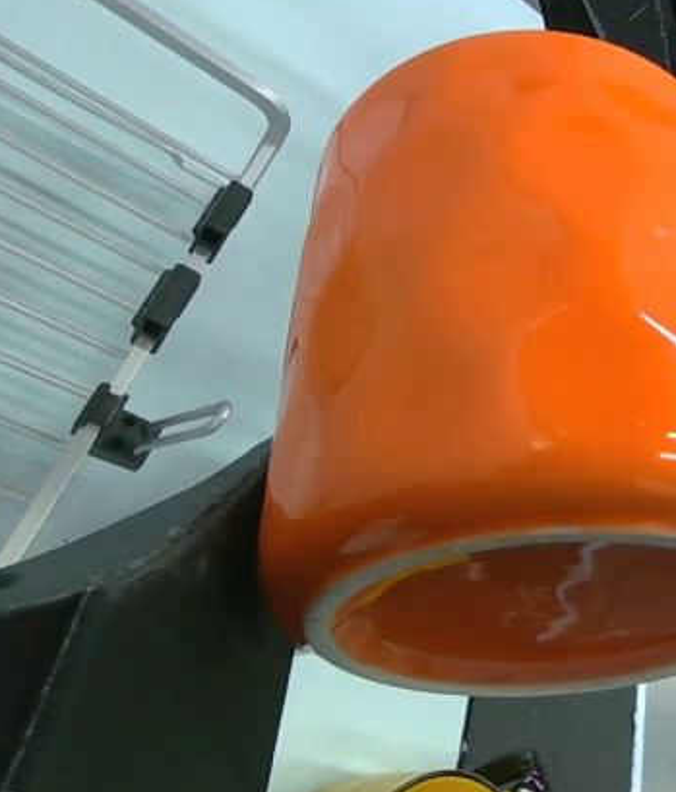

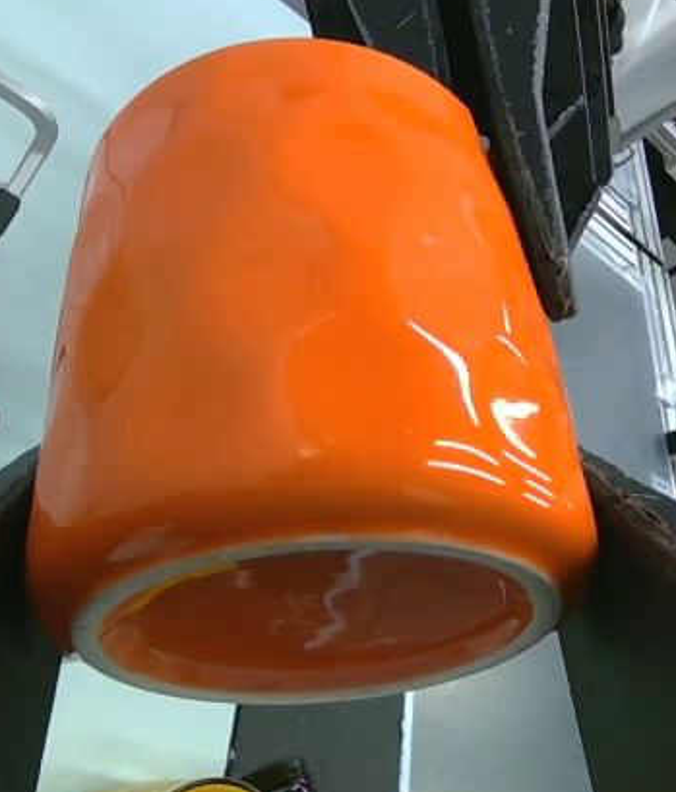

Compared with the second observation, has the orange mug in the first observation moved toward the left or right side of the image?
right
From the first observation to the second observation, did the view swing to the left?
no
